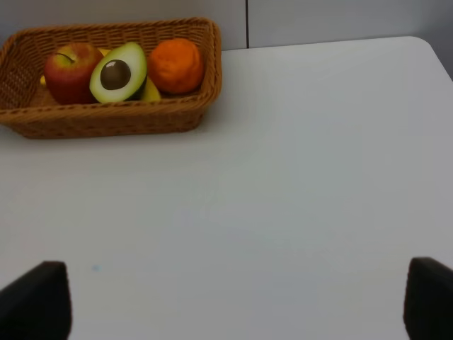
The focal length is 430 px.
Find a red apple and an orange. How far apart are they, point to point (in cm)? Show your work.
Red apple: pixel (68, 69), depth ≈ 52.9 cm
Orange: pixel (175, 61), depth ≈ 55.4 cm
Difference across the image ≈ 12.7 cm
Depth difference = 55.4 − 52.9 = 2.5 cm
Straight-line distance = √(difference across the image² + depth difference²) = √(12.7² + 2.5²) = 12.9 cm
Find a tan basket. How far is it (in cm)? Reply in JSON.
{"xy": [29, 110], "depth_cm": 49.9}
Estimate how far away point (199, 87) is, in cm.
59.0
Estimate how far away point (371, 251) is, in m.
0.433
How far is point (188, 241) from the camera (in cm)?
44.7
